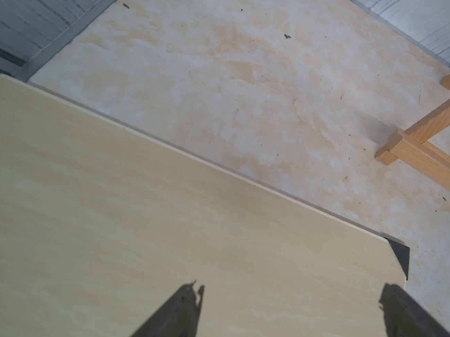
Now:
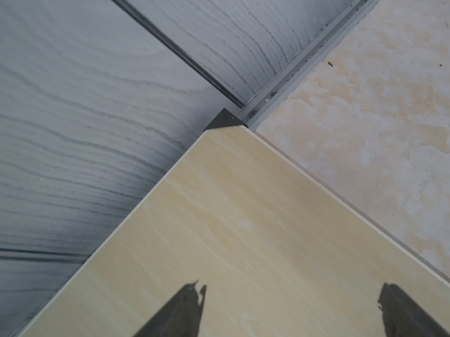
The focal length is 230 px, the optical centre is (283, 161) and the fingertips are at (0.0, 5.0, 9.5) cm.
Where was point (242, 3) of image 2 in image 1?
out of view
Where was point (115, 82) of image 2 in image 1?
out of view
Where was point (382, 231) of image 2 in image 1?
[200, 158]
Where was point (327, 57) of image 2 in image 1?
out of view
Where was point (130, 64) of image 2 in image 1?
out of view
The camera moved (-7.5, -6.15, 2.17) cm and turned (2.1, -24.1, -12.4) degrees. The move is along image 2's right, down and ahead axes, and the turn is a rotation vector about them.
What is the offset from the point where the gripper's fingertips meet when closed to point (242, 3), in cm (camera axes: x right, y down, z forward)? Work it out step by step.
In image 1: out of view, so can't triangulate
Depth by eye ~ 21.1 cm
Right of the camera ~ -3.8 cm
Down from the camera ~ -13.6 cm
From the fingertips = (right, down, depth) - fingertips = (-3.8, -13.6, 21.1) - (0.0, 5.0, 9.5) = (-3.8, -18.6, 11.6) cm
Between the fingers? no
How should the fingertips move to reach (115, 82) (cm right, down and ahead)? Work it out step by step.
In image 1: out of view, so can't triangulate
Depth by eye ~ 17.0 cm
Right of the camera ~ -12.5 cm
Down from the camera ~ -5.5 cm
From the fingertips = (right, down, depth) - fingertips = (-12.5, -5.5, 17.0) - (0.0, 5.0, 9.5) = (-12.5, -10.5, 7.5) cm
Between the fingers? no
